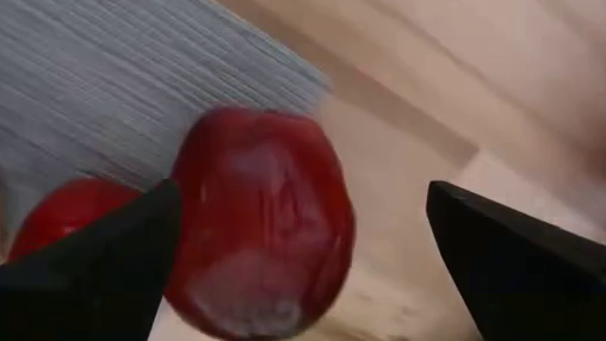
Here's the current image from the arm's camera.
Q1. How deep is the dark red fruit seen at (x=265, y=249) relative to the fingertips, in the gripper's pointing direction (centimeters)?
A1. Looks like 1.4 cm.

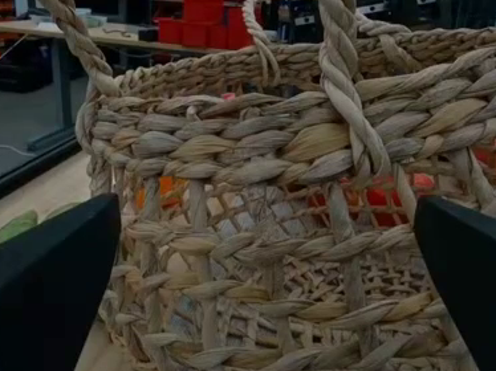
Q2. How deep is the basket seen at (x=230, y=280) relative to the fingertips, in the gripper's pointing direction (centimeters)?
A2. Looks like 2.5 cm.

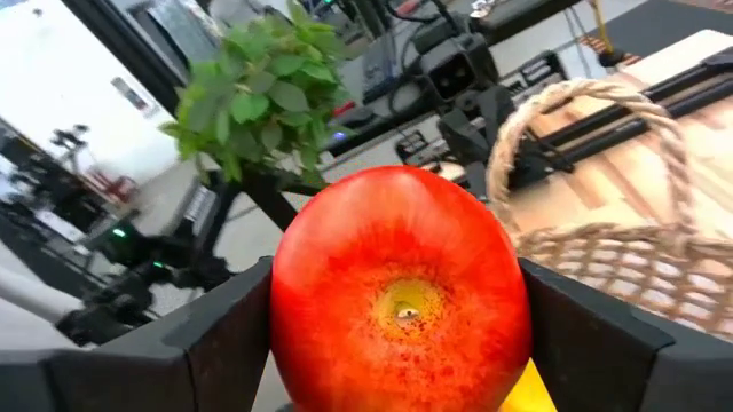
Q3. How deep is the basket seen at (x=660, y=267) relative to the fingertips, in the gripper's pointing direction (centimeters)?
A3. Looks like 15.8 cm.

